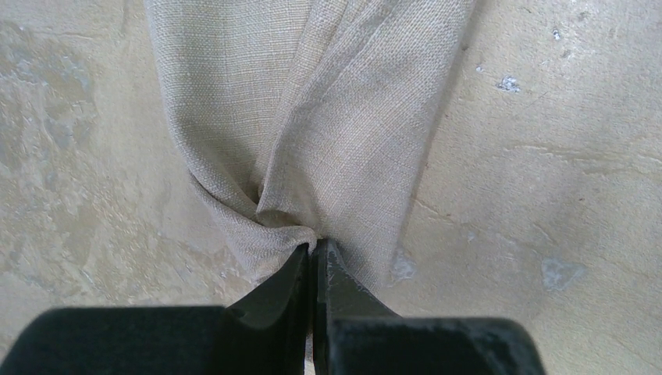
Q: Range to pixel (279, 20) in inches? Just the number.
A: 5.2
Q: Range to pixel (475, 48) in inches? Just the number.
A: 5.0
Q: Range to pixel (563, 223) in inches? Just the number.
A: 5.5
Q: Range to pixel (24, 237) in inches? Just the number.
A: 7.4
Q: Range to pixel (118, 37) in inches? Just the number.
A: 5.8
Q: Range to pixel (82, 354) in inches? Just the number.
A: 1.2
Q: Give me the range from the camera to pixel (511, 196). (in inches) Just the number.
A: 5.5
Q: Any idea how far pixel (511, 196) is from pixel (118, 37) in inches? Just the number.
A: 7.3
